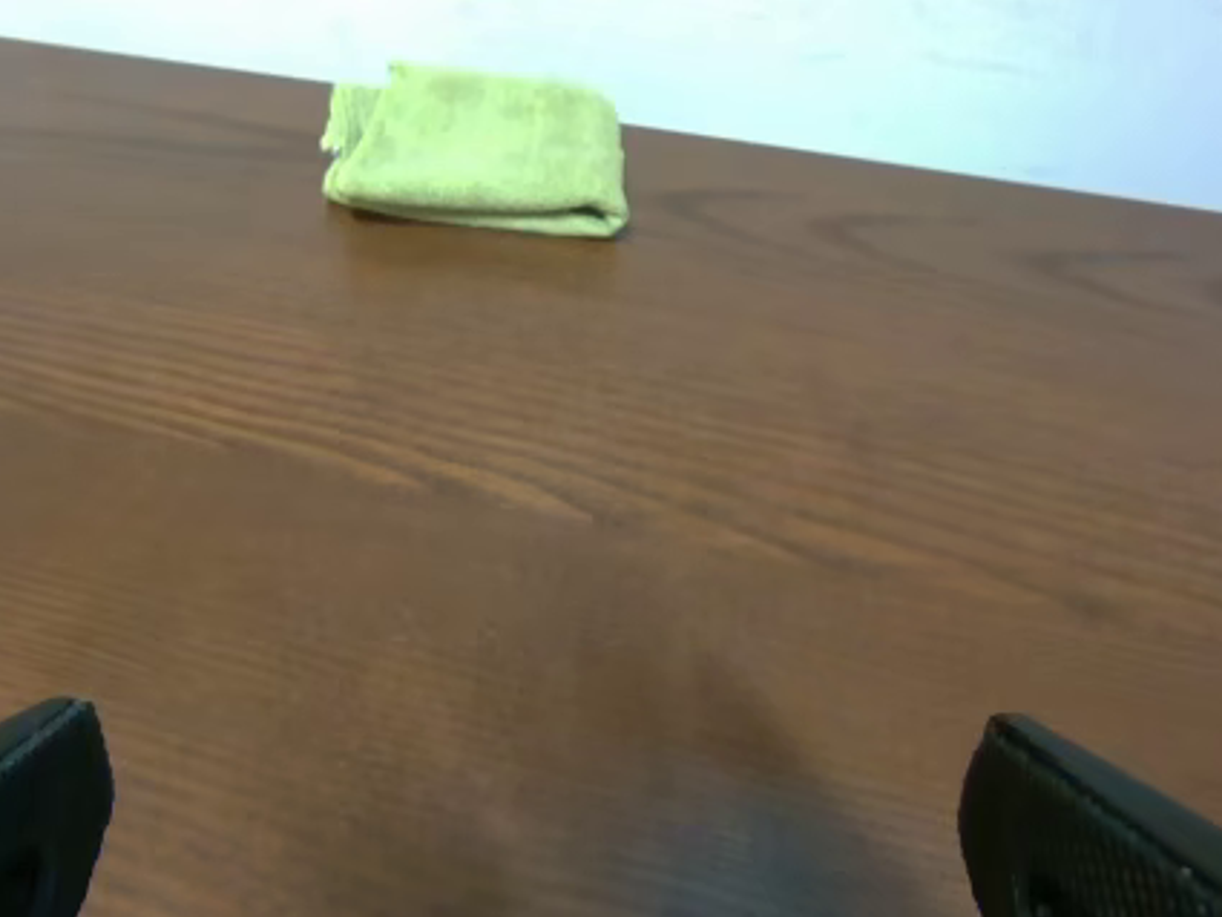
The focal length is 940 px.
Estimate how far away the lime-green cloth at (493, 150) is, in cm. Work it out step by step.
True size: about 15.7 cm
Opposite edges: (326, 132), (621, 164)
Size in pixels = sqrt((621 - 326)^2 + (164 - 132)^2) = 297 px
Depth = focal length * true size / size in pixels = 940 * 15.7 / 297 = 49.7 cm
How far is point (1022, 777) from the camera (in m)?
0.09
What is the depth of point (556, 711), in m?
0.27
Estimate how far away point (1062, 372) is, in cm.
41.0
